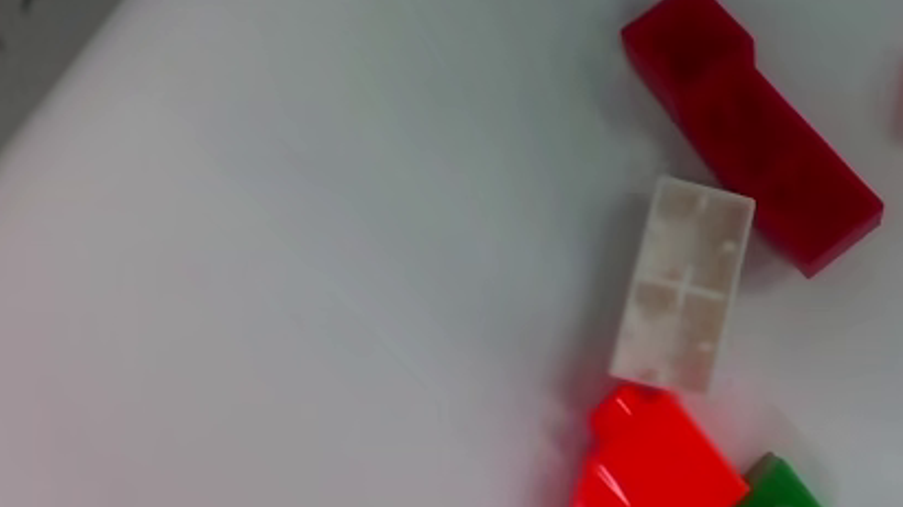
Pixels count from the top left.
Q1. Can you estimate how long the white block is? Report lengths in inches.
A1. It's about 1.2 inches long.

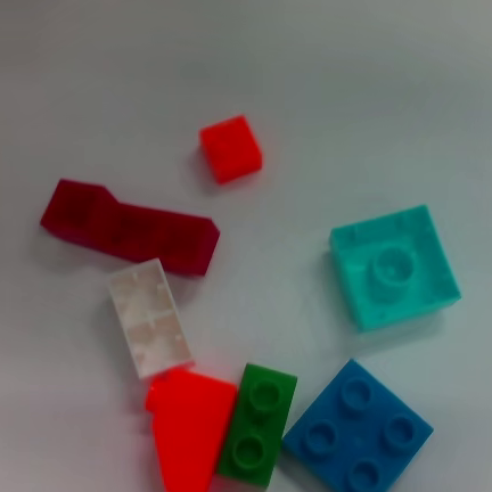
Q2. Can you estimate how long the green two-stud block at (255, 425) is? Report lengths in inches.
A2. It's about 1.2 inches long.

